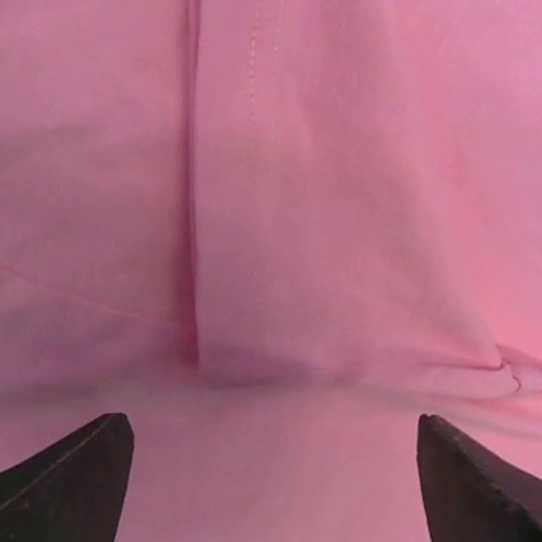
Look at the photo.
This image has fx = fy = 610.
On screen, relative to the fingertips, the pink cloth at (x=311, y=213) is higher.
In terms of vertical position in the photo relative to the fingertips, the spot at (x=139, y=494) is further down.
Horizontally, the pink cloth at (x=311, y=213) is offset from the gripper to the right.
